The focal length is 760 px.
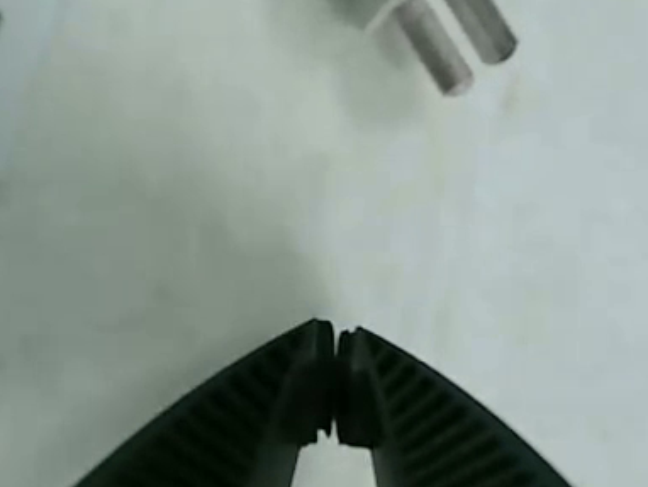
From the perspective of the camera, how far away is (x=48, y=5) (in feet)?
0.345

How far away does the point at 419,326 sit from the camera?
0.449 feet

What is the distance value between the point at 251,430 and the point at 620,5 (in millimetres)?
94

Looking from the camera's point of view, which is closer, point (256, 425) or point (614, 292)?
point (256, 425)

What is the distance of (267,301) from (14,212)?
43 millimetres

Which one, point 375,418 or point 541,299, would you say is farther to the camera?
point 541,299

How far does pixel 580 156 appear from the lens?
0.440ft

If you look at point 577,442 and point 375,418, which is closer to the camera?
point 375,418

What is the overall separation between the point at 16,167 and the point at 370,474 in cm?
8.2

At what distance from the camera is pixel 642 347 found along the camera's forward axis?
14.2cm

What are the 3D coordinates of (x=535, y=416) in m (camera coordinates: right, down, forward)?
(0.040, 0.033, 0.142)

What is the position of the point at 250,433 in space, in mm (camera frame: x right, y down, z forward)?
(-10, 25, 103)

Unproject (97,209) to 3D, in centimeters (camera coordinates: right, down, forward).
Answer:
(-3.7, -0.5, 12.8)

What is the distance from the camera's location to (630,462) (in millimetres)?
146

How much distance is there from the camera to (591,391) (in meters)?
0.143

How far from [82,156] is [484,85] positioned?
2.66 inches

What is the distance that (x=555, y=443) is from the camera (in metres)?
0.144

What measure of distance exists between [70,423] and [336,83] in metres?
0.073

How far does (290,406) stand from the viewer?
109 millimetres

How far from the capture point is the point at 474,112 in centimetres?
13.1
